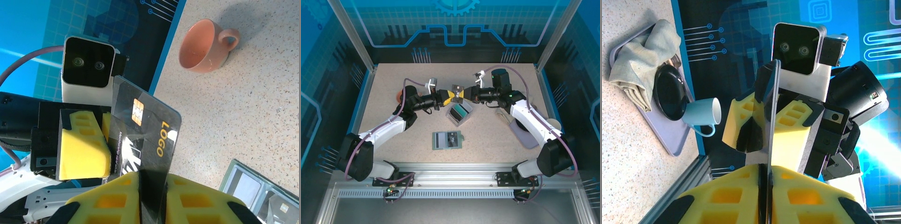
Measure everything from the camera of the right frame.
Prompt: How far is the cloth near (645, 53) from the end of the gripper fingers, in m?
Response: 0.412

